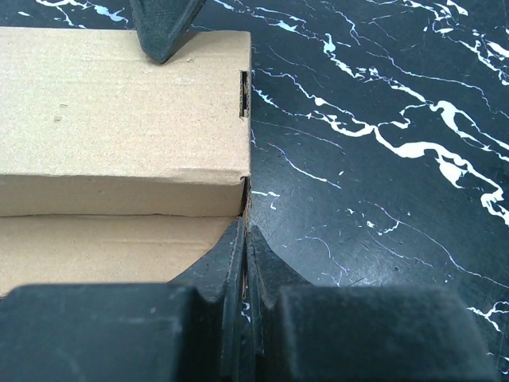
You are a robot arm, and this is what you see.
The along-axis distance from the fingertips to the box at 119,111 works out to 4.1 cm.
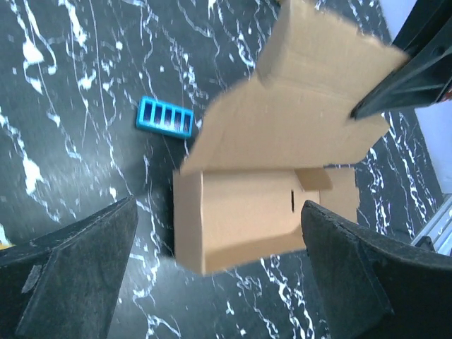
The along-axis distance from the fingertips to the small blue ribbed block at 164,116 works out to 14.8 cm.
